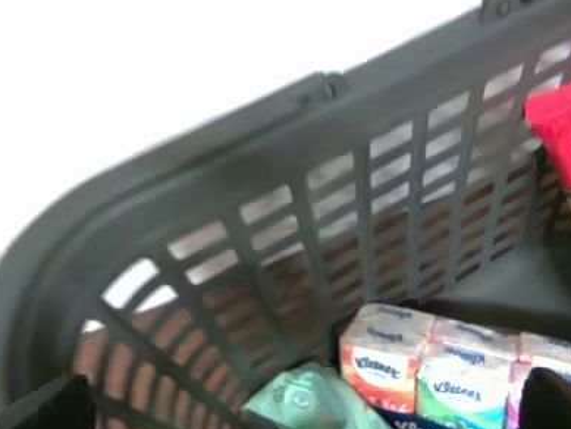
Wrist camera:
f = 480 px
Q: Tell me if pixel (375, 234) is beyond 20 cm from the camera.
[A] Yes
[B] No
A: [A]
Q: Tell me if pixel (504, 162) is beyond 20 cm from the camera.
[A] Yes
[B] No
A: [A]
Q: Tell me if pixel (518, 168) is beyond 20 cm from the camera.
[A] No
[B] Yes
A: [B]
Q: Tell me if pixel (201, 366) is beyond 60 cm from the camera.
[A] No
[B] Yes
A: [A]
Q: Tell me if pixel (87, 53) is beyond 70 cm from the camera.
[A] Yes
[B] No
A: [B]
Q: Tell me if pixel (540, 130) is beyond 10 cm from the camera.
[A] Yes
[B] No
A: [A]
